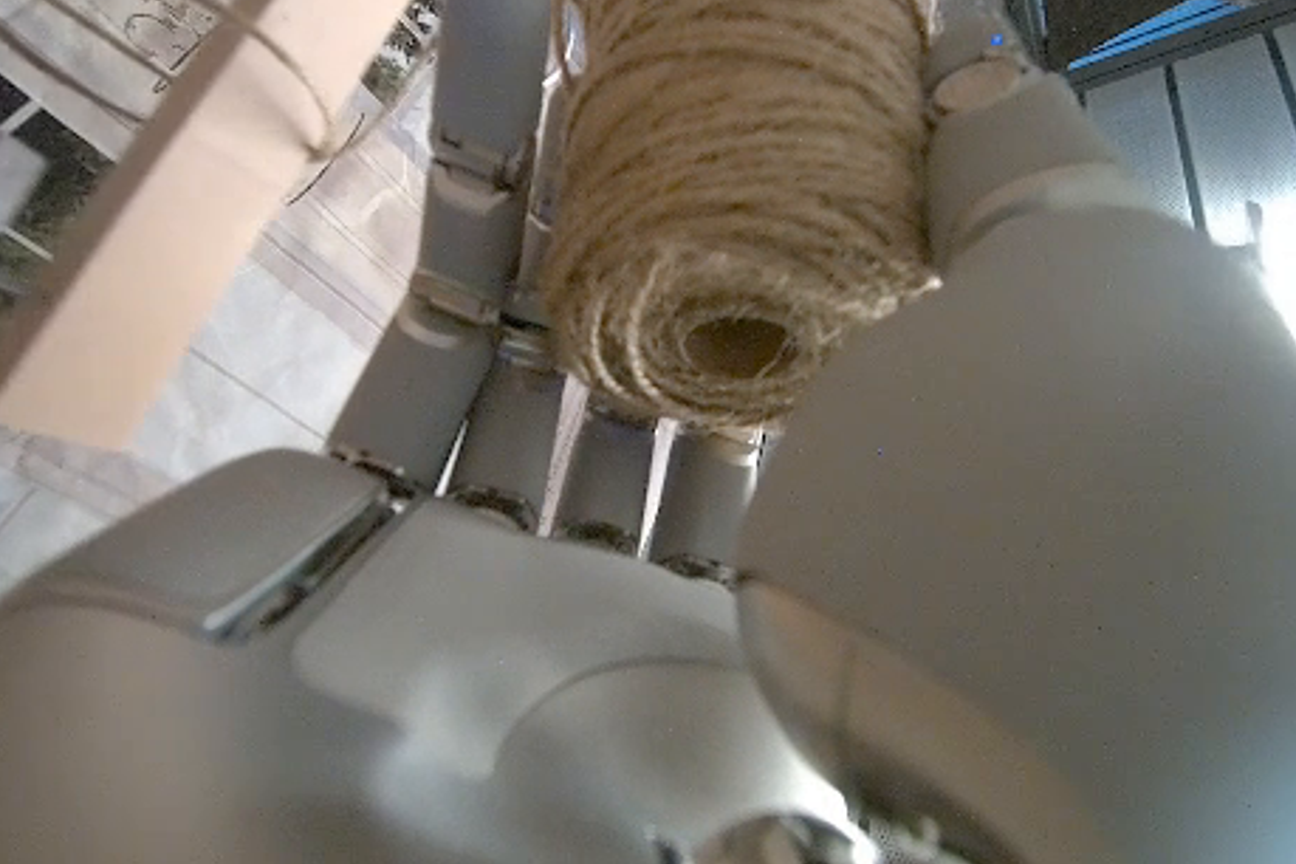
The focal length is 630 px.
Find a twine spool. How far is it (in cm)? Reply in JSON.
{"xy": [738, 230], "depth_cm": 7.9}
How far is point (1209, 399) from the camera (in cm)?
4.7
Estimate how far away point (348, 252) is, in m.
0.548
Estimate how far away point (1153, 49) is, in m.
1.699
